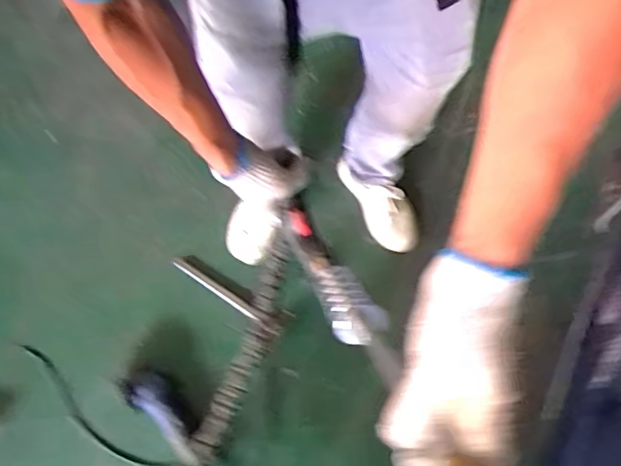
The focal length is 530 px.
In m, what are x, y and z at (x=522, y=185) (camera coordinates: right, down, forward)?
(0.138, -0.031, 0.343)

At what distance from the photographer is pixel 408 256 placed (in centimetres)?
127.8

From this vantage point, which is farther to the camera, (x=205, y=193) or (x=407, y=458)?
(x=205, y=193)

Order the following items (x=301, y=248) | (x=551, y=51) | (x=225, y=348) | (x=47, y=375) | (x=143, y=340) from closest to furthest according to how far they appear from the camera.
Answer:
1. (x=551, y=51)
2. (x=301, y=248)
3. (x=47, y=375)
4. (x=143, y=340)
5. (x=225, y=348)

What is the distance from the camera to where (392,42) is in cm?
71.5

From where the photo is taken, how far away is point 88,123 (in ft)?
4.116

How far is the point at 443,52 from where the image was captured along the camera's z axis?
0.709 m

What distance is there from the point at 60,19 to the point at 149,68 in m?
1.045

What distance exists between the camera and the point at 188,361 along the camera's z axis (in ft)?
4.320

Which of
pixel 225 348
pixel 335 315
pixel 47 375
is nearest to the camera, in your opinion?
pixel 335 315

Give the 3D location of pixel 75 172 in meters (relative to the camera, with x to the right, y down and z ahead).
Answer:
(-0.648, -0.166, 1.454)

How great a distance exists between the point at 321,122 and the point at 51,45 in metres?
0.692

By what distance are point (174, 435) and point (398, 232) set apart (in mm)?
666

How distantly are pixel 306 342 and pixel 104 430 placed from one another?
18.87 inches

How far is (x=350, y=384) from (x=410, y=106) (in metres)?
0.746

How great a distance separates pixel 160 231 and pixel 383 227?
22.97 inches

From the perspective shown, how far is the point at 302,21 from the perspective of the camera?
25.40 inches

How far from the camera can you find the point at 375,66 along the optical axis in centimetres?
78.5

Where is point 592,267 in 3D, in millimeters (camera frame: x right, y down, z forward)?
(360, 45, 673)

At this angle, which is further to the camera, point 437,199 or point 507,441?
point 437,199

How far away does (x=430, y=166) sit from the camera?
4.381 ft

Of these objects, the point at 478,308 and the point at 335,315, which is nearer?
the point at 478,308

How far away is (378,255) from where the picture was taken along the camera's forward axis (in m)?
1.254
